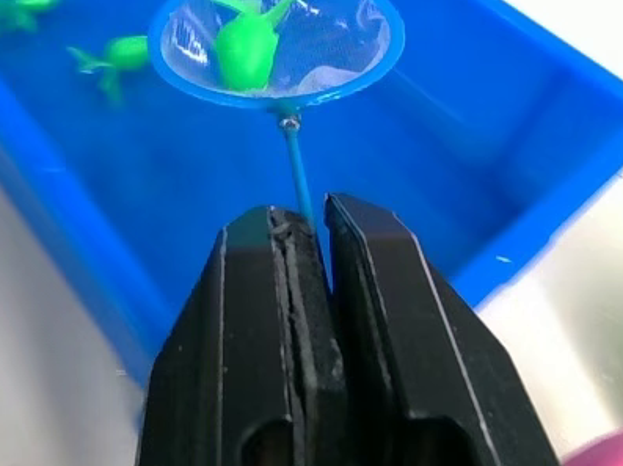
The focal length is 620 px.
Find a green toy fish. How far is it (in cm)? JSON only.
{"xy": [90, 65], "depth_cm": 28.2}
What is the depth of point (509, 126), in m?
0.26
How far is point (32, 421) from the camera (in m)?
0.20
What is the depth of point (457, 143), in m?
0.28
